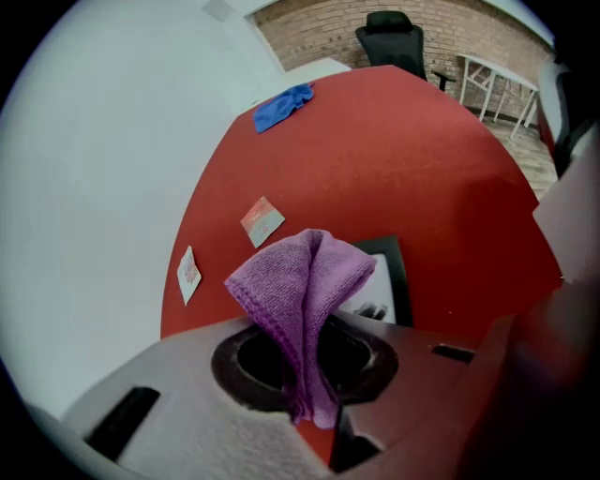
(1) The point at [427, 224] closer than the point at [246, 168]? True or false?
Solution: true
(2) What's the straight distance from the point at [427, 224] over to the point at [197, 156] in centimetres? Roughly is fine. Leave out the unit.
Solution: 66
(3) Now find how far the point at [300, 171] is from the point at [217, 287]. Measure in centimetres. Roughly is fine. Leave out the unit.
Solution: 24
